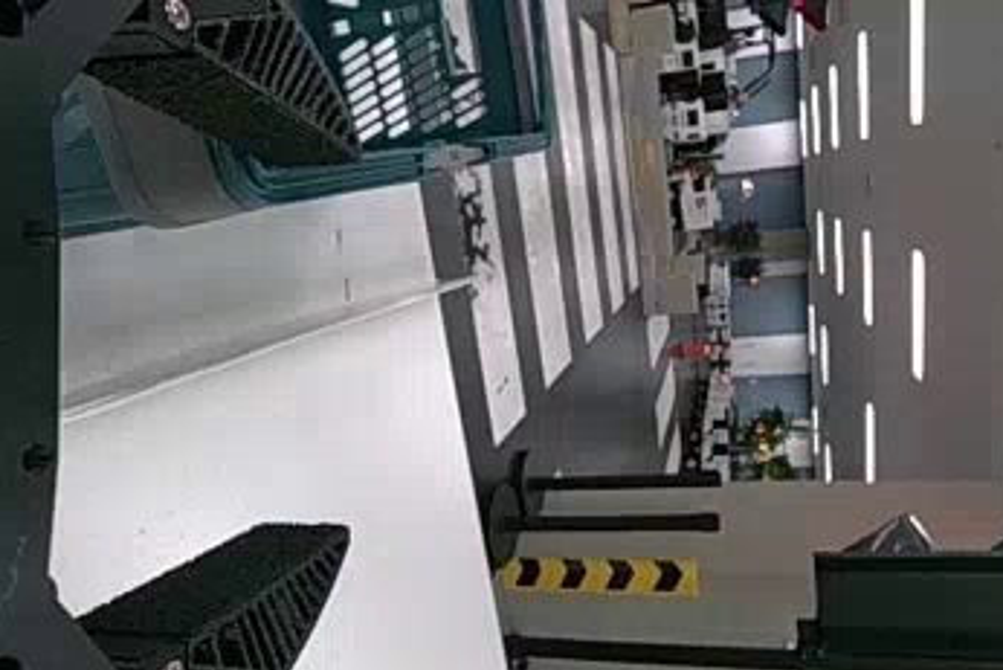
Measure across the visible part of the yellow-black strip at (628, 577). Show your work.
Physical size: about 76.7 cm
Endpoints: (505, 574), (696, 579)
Size in pixels = sqrt((696 - 505)^2 + (579 - 574)^2) = 191 px
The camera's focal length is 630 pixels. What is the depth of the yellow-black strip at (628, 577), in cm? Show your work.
Distance = focal length * physical size / size in pixels = 630 * 76.7 / 191 = 253.0 cm
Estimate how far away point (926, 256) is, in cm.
567.2
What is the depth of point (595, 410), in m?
4.307
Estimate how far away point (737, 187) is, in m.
11.721
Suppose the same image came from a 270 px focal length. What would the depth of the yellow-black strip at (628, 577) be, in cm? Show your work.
Distance = focal length * physical size / size in pixels = 270 * 76.7 / 191 = 108.4 cm
